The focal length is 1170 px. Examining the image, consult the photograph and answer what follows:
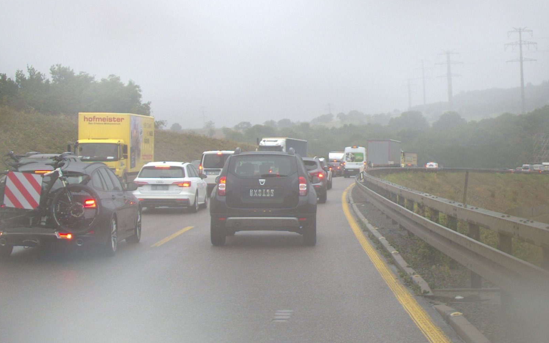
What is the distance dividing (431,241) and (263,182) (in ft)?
12.8

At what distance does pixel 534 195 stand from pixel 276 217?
15.7 feet

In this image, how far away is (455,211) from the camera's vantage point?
15816mm

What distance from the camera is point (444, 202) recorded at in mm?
15970

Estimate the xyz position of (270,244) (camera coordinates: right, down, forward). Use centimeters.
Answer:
(-6, 117, 1899)

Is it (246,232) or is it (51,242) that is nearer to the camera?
(51,242)

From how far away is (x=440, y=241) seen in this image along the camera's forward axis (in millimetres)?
15883

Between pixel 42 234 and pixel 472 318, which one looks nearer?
pixel 472 318

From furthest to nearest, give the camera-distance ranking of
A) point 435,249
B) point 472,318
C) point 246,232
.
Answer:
point 246,232 > point 435,249 > point 472,318

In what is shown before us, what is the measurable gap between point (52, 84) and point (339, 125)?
5.07 m

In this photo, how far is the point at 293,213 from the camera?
62.3ft

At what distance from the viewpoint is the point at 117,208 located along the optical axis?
1627cm

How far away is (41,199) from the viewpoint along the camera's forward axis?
52.5 ft

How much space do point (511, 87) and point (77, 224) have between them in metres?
6.20

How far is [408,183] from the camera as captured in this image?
52.5ft

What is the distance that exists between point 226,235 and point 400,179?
4.06m

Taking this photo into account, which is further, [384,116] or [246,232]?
[246,232]

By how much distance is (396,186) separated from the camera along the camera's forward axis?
52.7 feet

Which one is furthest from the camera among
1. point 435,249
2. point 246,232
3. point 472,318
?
point 246,232

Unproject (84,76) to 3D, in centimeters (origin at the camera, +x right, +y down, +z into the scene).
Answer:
(-260, -129, 1611)

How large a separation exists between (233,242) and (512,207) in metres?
5.35

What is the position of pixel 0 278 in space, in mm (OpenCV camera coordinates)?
(-3698, 1439, 15853)

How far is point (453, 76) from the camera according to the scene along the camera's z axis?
15.9 m
